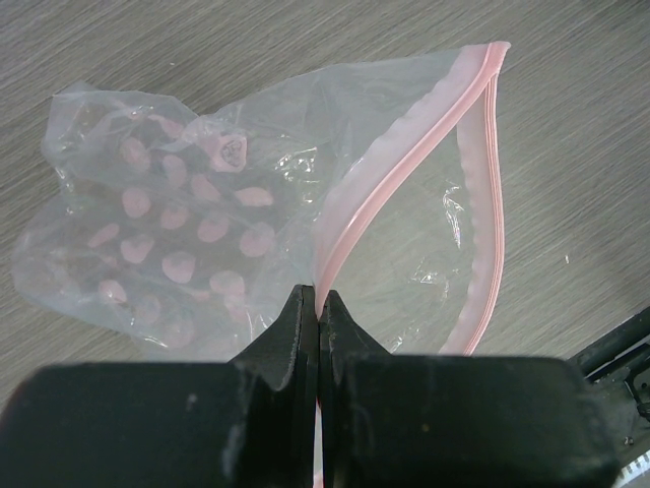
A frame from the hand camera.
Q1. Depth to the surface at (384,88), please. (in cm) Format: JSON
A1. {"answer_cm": 35.0}

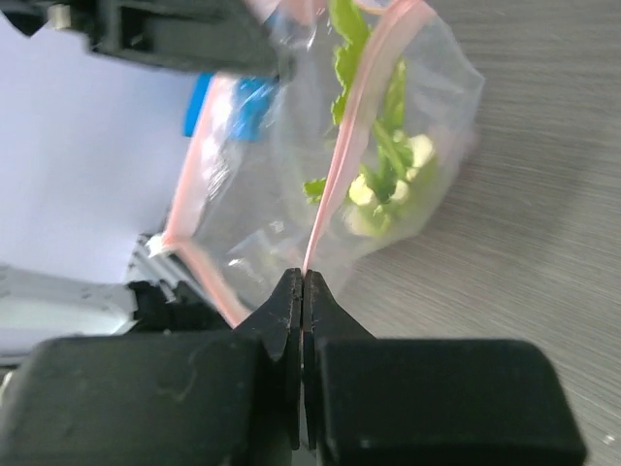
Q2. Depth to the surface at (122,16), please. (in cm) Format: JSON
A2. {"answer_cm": 17.6}

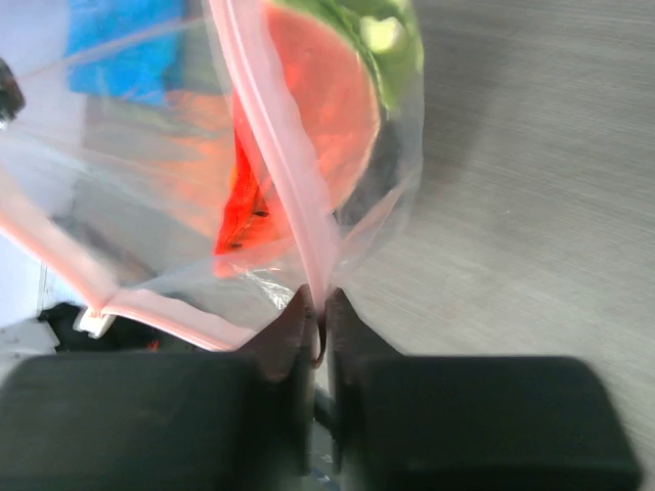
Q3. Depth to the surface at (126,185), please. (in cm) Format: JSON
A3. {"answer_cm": 56.5}

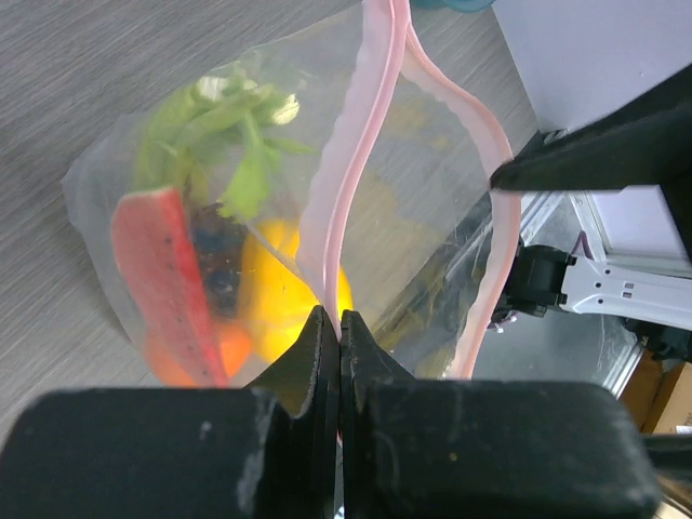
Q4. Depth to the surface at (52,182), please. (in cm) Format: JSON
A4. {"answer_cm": 34.9}

